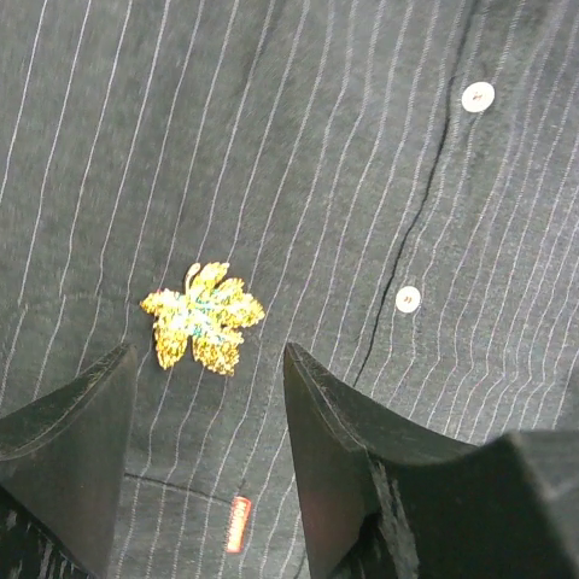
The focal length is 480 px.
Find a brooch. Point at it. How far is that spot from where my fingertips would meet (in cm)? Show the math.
Where the fingertips would meet: pixel (208, 354), depth ≈ 14.9 cm
Brooch: pixel (212, 308), depth ≈ 17.9 cm
Ahead = object depth − fingertip depth = 17.9 − 14.9 = 3.0 cm
Right of the fingertips ≈ 0.0 cm
Down from the fingertips ≈ -1.4 cm
Straight-line distance = √(ahead² + right² + down²) = √(3.0² + 0.0² + (-1.4)²) = 3.3 cm
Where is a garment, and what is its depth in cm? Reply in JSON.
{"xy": [48, 156], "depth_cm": 14.9}
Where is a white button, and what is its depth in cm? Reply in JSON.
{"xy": [478, 99], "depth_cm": 19.9}
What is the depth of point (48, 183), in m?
0.15
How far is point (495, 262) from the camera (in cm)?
22.7
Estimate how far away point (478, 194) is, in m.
0.21
